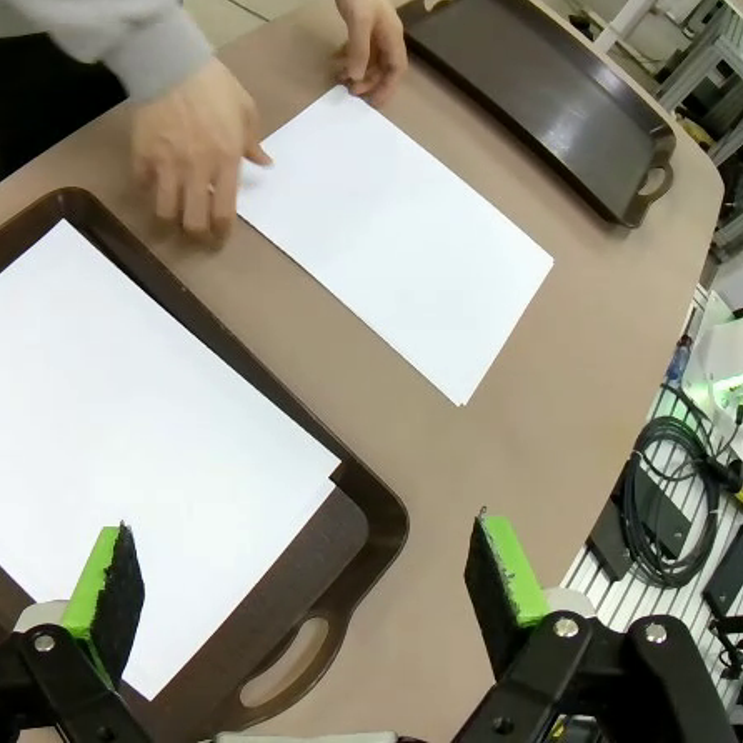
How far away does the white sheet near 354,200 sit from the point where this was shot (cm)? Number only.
55.3
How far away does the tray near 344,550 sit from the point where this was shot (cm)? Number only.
43.1
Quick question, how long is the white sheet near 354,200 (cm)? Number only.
29.8
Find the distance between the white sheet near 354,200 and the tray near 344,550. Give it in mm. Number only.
315
